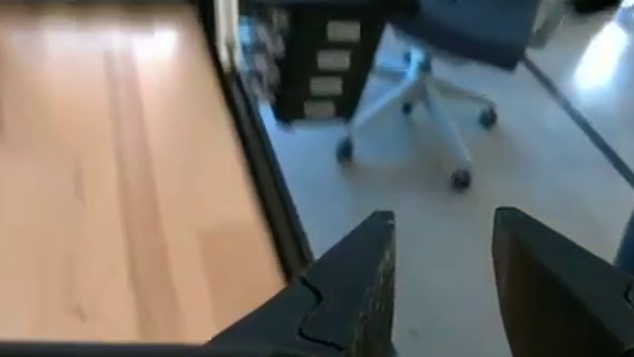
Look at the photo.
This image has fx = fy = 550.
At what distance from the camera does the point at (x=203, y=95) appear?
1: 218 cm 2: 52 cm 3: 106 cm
2
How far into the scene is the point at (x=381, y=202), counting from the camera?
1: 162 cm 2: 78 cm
1
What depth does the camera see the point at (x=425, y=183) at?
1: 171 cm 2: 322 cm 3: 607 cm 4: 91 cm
1
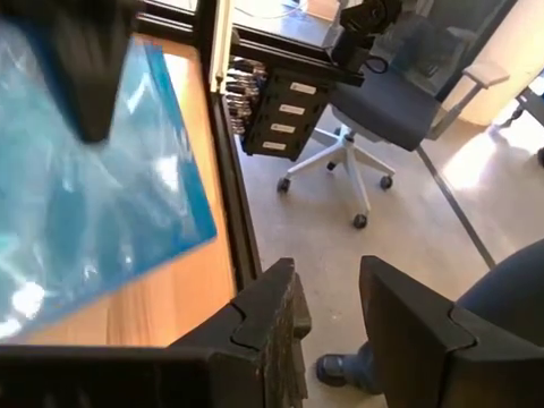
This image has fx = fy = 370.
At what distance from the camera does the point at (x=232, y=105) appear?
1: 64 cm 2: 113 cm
1
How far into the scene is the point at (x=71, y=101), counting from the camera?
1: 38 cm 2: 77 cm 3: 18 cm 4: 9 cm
3
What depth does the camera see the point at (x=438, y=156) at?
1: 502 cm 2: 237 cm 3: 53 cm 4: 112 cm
2
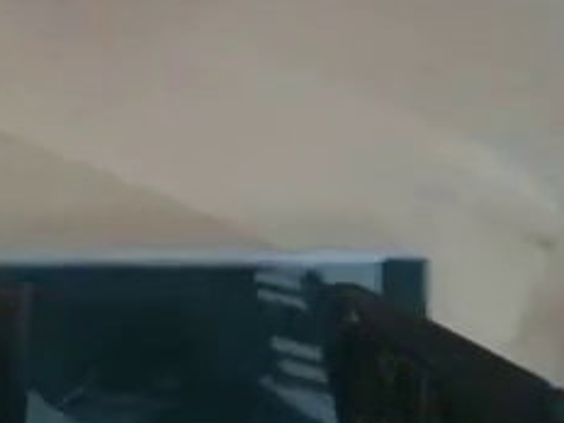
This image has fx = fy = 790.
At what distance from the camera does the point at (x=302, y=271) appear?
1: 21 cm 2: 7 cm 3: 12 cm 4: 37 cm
1
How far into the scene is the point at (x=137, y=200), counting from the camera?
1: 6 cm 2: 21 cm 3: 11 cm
2
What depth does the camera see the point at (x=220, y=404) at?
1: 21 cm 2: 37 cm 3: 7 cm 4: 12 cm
1
